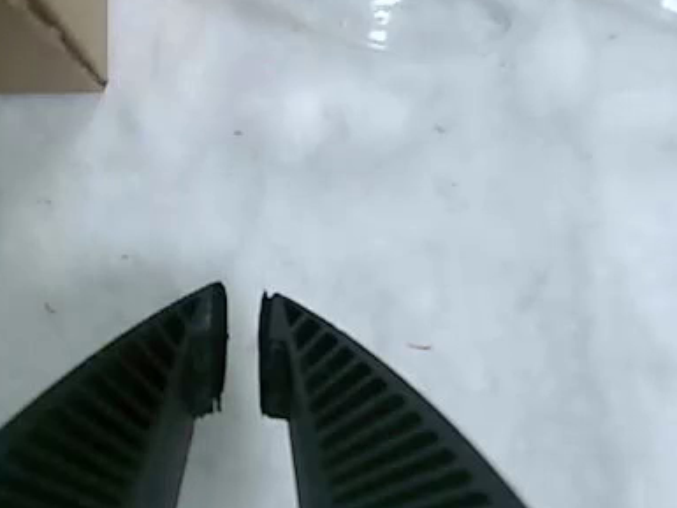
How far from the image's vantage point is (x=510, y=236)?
0.194m

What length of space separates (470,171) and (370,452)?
10.7 cm

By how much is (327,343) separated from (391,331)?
63 millimetres

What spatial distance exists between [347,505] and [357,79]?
12.4 cm

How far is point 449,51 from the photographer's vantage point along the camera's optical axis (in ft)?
0.654

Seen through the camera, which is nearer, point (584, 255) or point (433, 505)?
point (433, 505)

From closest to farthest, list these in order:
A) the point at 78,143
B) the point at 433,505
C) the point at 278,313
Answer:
the point at 433,505
the point at 278,313
the point at 78,143

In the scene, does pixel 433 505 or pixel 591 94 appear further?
pixel 591 94

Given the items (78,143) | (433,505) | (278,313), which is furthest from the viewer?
(78,143)

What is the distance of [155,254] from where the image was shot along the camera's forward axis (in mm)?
184

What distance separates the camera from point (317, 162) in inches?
7.47

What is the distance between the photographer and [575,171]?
0.197 meters

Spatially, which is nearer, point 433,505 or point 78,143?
point 433,505

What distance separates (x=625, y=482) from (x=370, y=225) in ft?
0.274

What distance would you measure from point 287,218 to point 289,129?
0.86 inches

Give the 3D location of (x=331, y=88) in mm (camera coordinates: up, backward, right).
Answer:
(41, -193, -2)

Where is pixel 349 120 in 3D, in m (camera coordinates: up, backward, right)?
(0.032, -0.192, 0.003)

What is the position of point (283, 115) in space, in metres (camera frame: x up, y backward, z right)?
(0.034, -0.191, -0.013)

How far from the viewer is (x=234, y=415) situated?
18.4 cm

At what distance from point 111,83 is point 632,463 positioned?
15.2 centimetres

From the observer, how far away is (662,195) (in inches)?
7.81

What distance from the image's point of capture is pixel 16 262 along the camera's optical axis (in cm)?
18.1

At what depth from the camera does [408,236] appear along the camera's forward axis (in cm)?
19.1
